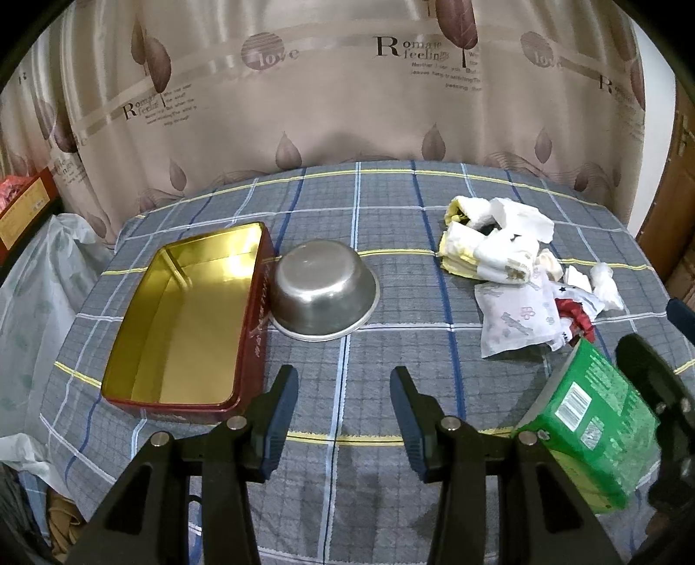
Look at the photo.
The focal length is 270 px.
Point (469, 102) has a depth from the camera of 34 centimetres.
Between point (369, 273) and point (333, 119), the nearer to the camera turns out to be point (369, 273).
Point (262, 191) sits 46 centimetres from the camera.
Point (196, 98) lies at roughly 33 centimetres from the camera.
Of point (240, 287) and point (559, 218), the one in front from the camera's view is point (240, 287).
